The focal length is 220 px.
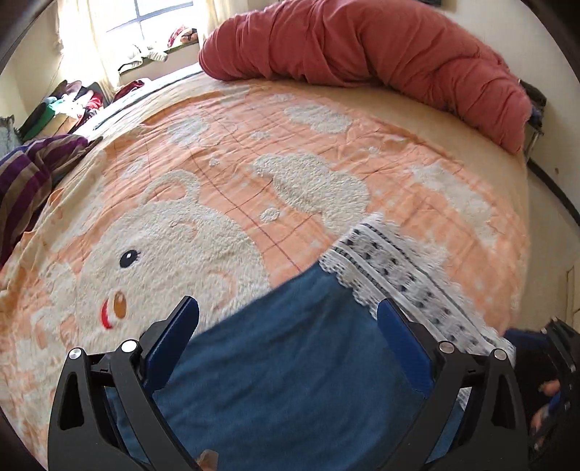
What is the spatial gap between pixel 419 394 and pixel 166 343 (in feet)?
0.529

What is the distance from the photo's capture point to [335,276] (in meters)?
0.167

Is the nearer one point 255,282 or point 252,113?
point 255,282

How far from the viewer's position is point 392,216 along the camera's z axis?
8.47 inches

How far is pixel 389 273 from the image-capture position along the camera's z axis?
6.10 inches

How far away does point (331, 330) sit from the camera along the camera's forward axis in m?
0.146

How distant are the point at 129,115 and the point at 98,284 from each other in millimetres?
769

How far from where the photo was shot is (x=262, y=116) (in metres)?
0.394

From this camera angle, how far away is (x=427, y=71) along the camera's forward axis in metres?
0.338

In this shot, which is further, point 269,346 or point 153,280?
point 153,280

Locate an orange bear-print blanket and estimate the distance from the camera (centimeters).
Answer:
[225, 203], 25.8 centimeters

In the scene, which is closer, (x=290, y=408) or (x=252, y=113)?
(x=290, y=408)

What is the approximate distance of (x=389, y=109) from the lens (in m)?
0.380

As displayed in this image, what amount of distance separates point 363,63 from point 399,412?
0.647 m

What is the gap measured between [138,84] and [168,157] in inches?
85.41

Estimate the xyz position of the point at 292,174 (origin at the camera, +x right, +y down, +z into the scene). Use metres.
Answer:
(0.006, -0.081, 0.273)

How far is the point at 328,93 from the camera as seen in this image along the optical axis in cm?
44.9

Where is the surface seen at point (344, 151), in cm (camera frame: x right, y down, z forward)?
(8.0, -12.4, 29.4)

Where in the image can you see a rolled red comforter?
[381, 47]
